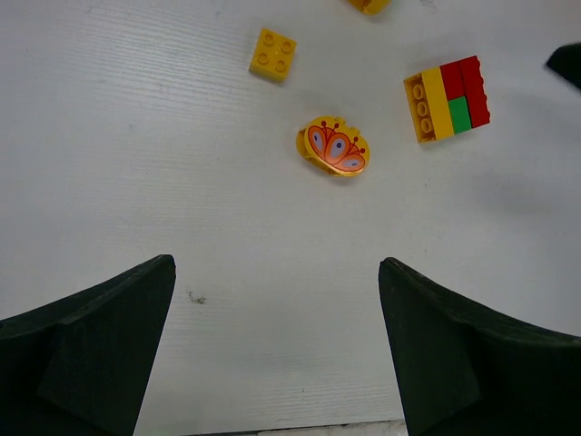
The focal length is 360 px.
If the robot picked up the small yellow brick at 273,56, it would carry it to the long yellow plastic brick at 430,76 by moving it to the right in the frame.
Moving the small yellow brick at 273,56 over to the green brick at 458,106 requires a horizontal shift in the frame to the right.
